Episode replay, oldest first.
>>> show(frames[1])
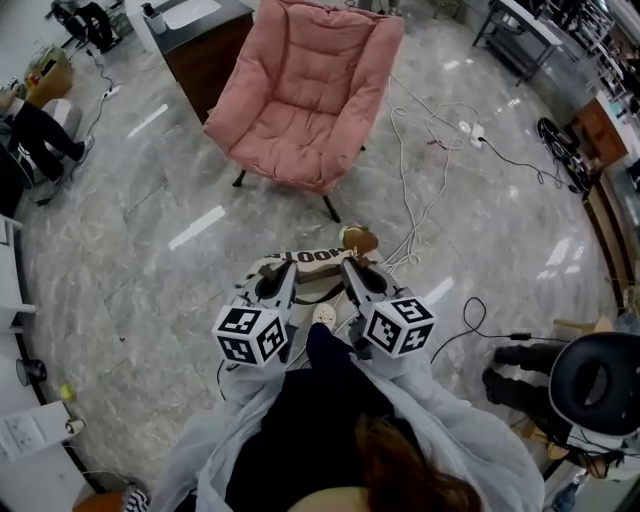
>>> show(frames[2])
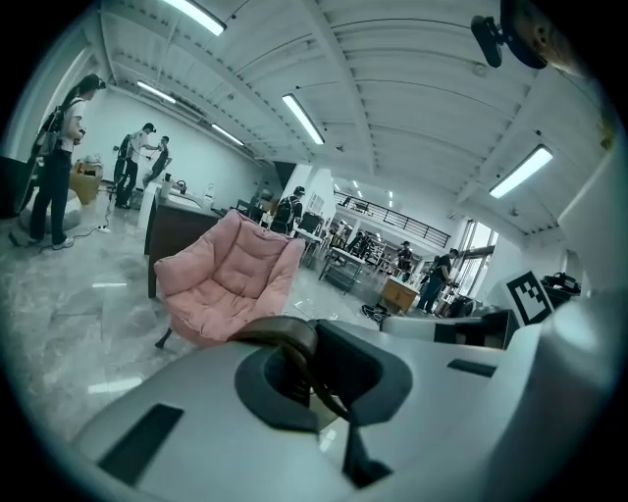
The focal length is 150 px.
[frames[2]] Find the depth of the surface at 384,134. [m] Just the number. 1.91
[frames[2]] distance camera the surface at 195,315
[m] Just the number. 0.52
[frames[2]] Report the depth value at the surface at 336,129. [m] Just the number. 2.32
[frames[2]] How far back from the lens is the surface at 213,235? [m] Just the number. 0.83
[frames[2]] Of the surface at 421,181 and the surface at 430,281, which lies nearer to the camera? surface at 421,181
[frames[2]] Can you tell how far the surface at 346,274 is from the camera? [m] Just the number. 3.23
